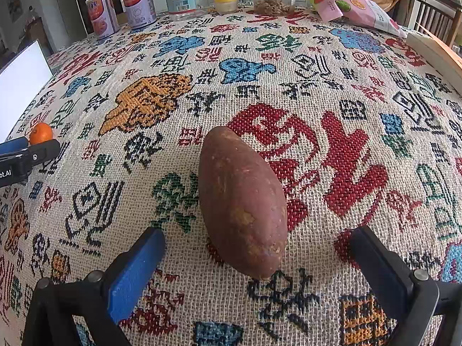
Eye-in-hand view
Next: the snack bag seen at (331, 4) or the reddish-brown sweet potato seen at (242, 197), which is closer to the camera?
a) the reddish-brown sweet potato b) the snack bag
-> a)
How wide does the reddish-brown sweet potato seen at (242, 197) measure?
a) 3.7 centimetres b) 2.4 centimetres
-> a)
